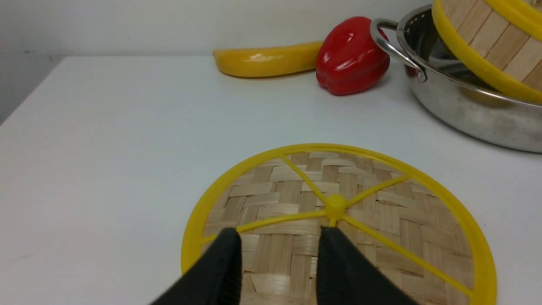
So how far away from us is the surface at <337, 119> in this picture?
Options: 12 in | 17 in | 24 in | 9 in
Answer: 17 in
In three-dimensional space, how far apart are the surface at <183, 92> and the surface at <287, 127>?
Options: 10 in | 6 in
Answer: 6 in
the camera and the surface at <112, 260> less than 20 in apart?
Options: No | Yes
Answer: Yes
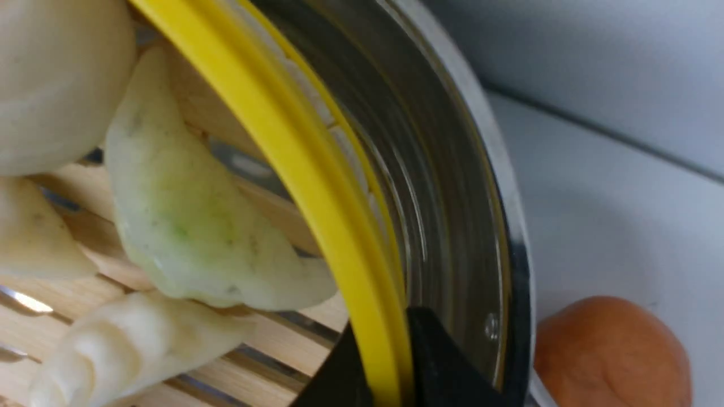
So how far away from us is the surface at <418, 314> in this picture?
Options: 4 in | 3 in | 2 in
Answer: 4 in
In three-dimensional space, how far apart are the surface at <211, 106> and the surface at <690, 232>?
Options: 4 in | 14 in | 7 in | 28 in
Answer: 7 in
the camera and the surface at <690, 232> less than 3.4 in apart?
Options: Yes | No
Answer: No
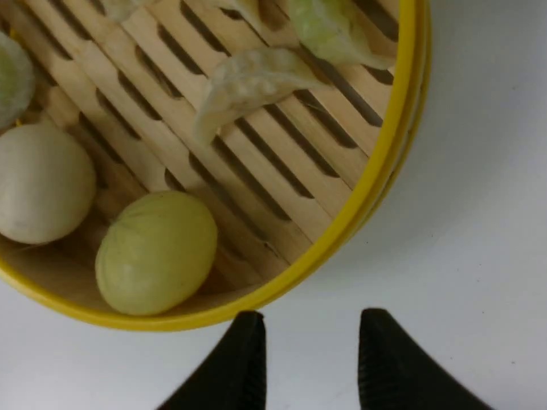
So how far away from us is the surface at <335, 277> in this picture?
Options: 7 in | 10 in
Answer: 10 in
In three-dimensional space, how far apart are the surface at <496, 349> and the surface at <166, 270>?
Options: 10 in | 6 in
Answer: 6 in
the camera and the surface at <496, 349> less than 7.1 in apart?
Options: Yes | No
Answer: No
